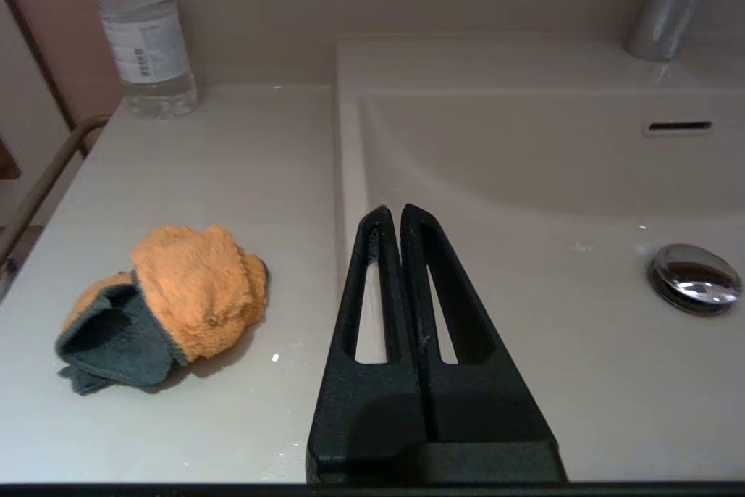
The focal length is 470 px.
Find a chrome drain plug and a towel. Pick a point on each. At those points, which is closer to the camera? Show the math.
Chrome drain plug: pixel (693, 278), depth: about 38.9 cm
Towel: pixel (159, 316), depth: about 23.7 cm
Depths: 23.7 < 38.9
Closer: towel
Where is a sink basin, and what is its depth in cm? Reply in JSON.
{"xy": [583, 155], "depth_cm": 43.4}
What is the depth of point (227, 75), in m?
0.507
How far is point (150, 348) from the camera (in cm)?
24.9
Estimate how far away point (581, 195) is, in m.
0.449
